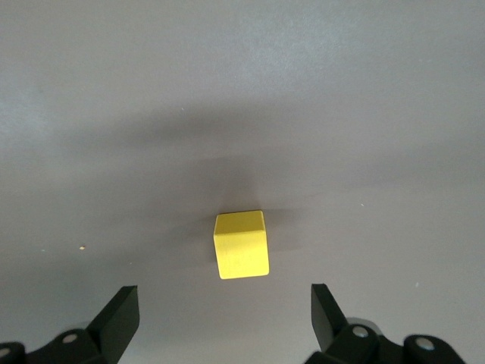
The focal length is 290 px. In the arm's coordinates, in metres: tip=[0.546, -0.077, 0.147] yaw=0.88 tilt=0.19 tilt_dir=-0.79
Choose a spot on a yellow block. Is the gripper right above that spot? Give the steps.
Yellow block: at (239, 231)
Going straight down, the gripper lands at: (235, 195)
Gap right in the picture ≈ 0.006 m
Gap up in the picture ≈ -0.021 m
Picture right, in the arm's axes = (cos(yaw), sin(yaw)) = (cos(0.88), sin(0.88)) = (0.637, 0.771)
Picture up, in the arm's axes = (-sin(yaw), cos(yaw)) = (-0.771, 0.637)
Move = gap right * picture right + gap up * picture up = 0.006 * (0.637, 0.771) + (-0.021) * (-0.771, 0.637) = (0.020, -0.009) m
Goal = tip + move = (0.546, -0.077) + (0.020, -0.009) = (0.566, -0.086) m
Length of the move = sqrt(0.020^2 + (-0.009)^2) = 0.022 m
Lined up (within 0.02 m)? 0.022 >= 0.02, so no
